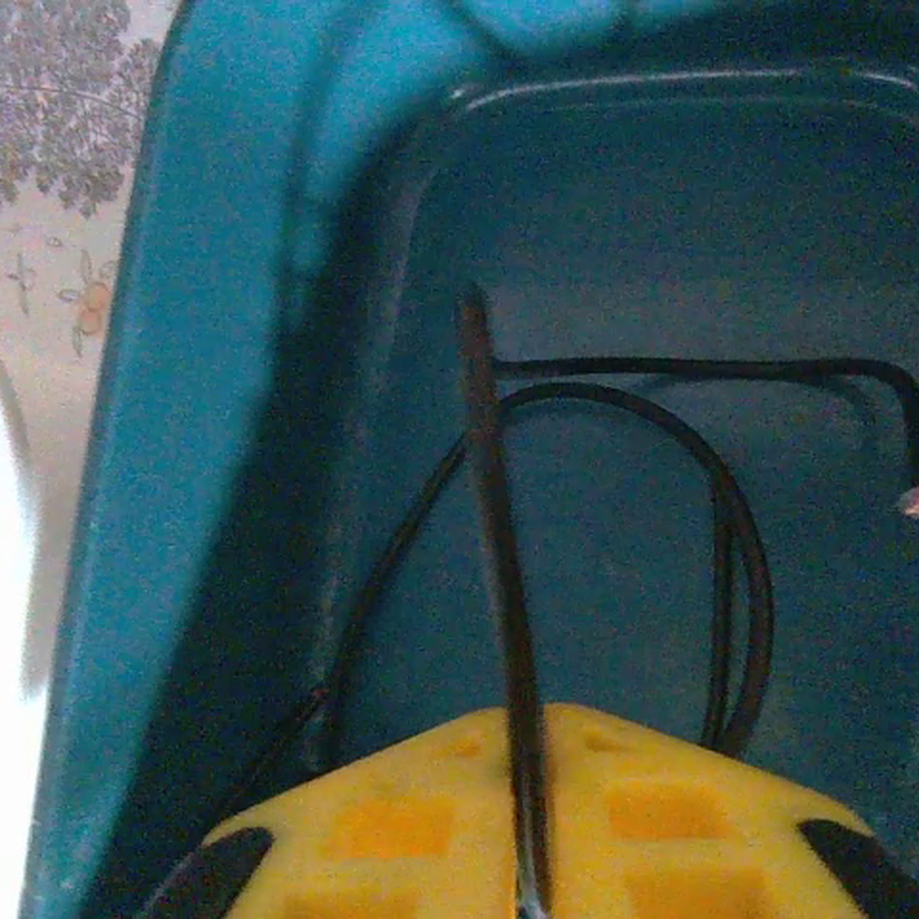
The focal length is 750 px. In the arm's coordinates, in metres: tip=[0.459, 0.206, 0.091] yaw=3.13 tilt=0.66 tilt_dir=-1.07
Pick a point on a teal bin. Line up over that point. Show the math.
Teal bin: at (211, 383)
Going straight down, the gripper lands at: (646, 664)
Gap right in the image ≈ -0.076 m
Gap up in the image ≈ 0.058 m
Image right, in the arm's axes = (cos(yaw), sin(yaw)) = (cos(3.13), sin(3.13)) = (-1.000, 0.012)
Image up, in the arm's axes = (-sin(yaw), cos(yaw)) = (-0.012, -1.000)
Move = gap right · image right + gap up · image up = -0.076 · (-1.000, 0.012) + 0.058 · (-0.012, -1.000) = (0.075, -0.059) m
Goal = tip + move = (0.459, 0.206) + (0.075, -0.059) = (0.534, 0.147) m
Distance to move = √(0.075² + (-0.059)²) = 0.095 m
Lined up before the move (within 0.02 m)? 0.095 ≥ 0.02, so no
